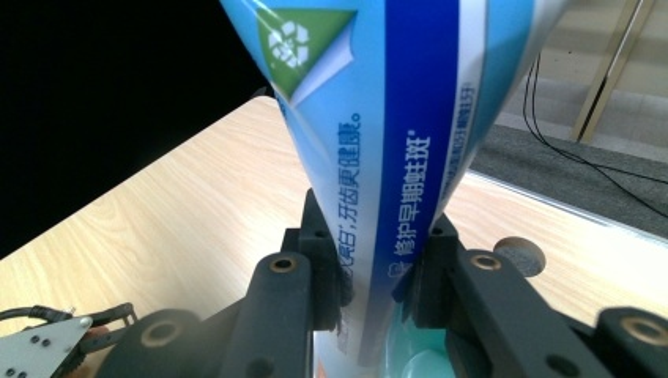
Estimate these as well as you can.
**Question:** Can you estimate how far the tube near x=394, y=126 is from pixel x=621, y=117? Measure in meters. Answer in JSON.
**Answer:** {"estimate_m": 1.614}

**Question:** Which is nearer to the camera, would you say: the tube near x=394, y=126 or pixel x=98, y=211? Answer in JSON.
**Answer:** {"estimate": "tube near x=394, y=126"}

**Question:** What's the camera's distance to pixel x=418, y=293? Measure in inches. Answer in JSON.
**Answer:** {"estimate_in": 3.2}

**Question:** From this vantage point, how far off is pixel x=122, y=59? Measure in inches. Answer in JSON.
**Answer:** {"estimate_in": 35.3}

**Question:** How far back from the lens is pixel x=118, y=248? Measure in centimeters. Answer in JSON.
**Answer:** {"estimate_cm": 46.8}

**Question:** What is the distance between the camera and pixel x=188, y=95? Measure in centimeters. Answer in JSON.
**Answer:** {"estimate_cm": 109.4}

